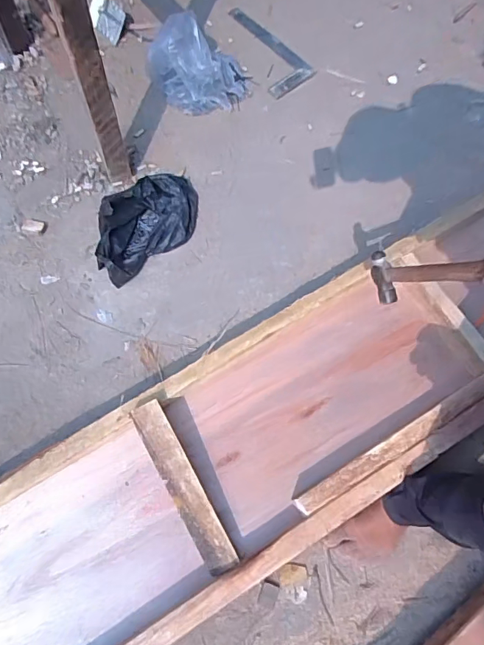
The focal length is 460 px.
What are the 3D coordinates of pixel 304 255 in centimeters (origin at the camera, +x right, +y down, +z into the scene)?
(15.1, -16.1, 117.1)

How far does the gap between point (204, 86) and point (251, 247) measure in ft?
1.537

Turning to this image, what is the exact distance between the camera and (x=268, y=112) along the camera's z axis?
1.338 metres

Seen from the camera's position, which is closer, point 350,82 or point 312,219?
point 312,219

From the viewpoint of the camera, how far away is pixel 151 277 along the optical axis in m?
1.098

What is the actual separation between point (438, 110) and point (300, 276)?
2.125ft

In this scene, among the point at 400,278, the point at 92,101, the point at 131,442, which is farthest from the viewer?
the point at 92,101

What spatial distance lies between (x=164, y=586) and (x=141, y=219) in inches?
31.68

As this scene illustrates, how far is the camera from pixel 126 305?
105.8 cm

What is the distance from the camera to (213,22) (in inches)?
56.91

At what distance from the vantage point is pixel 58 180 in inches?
46.72

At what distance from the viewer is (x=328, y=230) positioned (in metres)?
1.207

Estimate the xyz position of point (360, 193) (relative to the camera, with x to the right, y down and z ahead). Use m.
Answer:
(0.301, -0.326, 1.256)

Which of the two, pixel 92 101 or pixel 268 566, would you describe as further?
pixel 92 101

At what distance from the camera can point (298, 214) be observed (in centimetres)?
121.7

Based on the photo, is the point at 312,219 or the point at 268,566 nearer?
the point at 268,566

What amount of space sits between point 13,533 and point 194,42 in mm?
1217

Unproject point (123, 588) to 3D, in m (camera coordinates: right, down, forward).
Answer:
(-0.215, 0.484, 0.774)

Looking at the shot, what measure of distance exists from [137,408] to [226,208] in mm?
600

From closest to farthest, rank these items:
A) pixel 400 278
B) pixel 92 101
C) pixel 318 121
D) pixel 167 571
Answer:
1. pixel 400 278
2. pixel 167 571
3. pixel 92 101
4. pixel 318 121

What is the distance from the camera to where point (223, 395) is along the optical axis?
93.5 cm

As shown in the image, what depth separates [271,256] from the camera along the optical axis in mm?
1153

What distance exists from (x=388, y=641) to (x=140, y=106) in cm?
140.2
